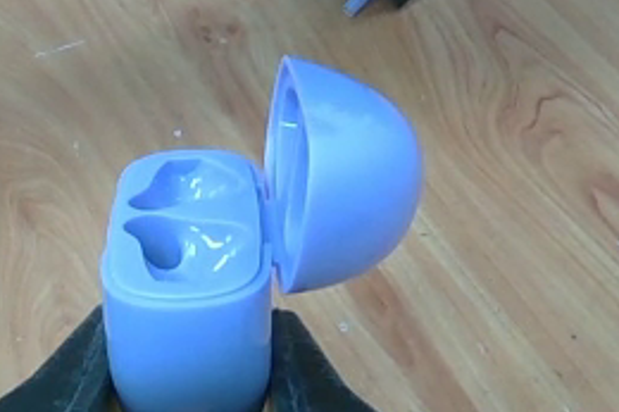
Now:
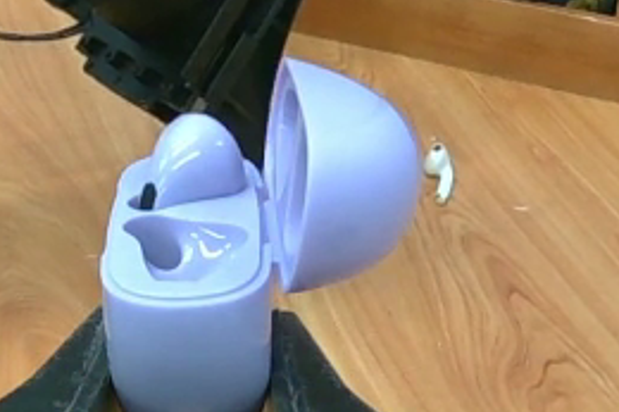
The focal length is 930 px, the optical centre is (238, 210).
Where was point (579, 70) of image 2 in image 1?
out of view
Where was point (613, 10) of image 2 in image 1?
out of view
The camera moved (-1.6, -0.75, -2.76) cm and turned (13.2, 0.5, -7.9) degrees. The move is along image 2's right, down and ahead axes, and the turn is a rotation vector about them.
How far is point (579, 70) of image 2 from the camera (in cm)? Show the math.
In image 1: out of view, so can't triangulate
Estimated depth: about 51.7 cm
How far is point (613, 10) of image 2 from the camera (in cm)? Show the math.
In image 1: out of view, so can't triangulate
Estimated depth: about 51.0 cm
